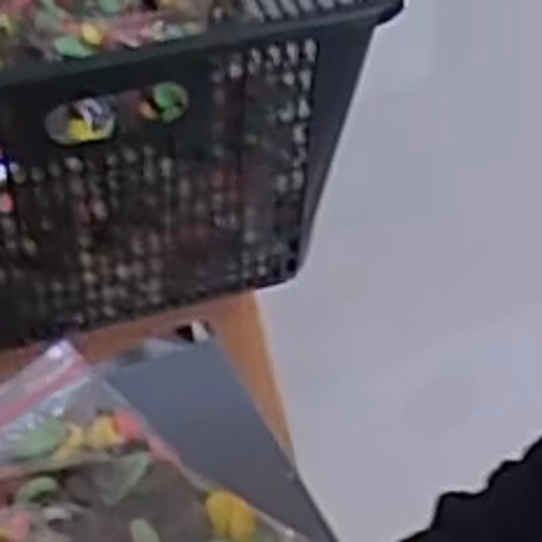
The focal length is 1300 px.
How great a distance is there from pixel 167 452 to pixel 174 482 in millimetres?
13

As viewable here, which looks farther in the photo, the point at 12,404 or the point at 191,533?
the point at 12,404

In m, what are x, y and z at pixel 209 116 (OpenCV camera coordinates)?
(-0.050, -0.125, 1.065)

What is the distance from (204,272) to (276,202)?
3.62 inches

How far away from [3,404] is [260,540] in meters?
0.121

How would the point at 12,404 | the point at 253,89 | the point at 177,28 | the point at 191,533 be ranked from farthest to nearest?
1. the point at 177,28
2. the point at 253,89
3. the point at 12,404
4. the point at 191,533

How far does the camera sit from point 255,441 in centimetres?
51.0

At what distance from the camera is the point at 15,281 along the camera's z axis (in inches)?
41.42

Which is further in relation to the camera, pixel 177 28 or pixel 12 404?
pixel 177 28

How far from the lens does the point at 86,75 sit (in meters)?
0.844

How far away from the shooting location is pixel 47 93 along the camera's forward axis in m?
0.838

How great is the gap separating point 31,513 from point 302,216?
2.062ft

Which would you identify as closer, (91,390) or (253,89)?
(91,390)

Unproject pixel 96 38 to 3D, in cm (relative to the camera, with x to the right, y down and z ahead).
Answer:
(-15.4, -20.5, 116.5)

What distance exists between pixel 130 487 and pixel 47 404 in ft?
0.217

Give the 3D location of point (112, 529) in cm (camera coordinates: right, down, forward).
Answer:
(-5.6, 9.1, 45.7)

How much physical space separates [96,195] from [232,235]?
0.408 ft

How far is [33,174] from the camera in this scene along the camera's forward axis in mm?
962

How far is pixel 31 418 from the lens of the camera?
51.5cm

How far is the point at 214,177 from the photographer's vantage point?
1.020 metres

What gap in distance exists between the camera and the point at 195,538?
459 millimetres

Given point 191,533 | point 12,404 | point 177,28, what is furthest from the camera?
point 177,28

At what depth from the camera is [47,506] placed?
0.467m
